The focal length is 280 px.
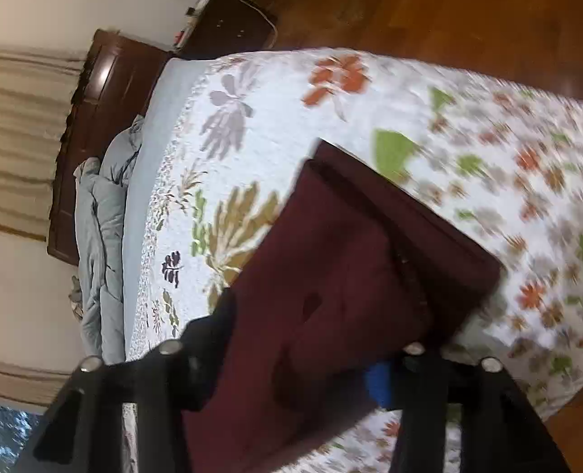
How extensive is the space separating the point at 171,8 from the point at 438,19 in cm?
170.3

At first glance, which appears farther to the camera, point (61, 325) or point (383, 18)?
point (61, 325)

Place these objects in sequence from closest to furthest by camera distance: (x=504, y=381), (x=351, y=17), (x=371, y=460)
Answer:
(x=504, y=381)
(x=371, y=460)
(x=351, y=17)

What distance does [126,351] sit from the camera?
1044 millimetres

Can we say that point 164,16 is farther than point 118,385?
Yes

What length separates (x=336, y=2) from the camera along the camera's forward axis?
1.00 m

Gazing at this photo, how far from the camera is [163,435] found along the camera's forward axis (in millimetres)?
47

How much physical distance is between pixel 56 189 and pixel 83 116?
1.988ft

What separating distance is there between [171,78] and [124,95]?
0.64m

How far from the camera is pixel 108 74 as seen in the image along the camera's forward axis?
4.311 ft

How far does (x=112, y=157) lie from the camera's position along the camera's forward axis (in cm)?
133.2

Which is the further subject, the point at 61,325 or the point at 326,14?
the point at 61,325

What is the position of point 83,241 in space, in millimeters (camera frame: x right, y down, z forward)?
(-1180, 32, 1266)

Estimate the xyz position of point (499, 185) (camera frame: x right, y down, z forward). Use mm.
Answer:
(110, -26, 116)

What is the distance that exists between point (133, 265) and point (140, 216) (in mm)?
208

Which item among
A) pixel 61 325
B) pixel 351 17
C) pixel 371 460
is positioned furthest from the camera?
pixel 61 325

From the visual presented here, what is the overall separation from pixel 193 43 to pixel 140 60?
39.9 centimetres

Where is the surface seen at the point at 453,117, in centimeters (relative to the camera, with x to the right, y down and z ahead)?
(9.9, -7.2, 14.0)

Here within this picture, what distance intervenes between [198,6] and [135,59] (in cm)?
53.7

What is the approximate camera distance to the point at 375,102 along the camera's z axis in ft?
0.61

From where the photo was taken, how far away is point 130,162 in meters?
1.34

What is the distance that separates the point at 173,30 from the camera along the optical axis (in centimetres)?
139.2

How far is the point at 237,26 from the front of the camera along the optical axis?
53.10 inches
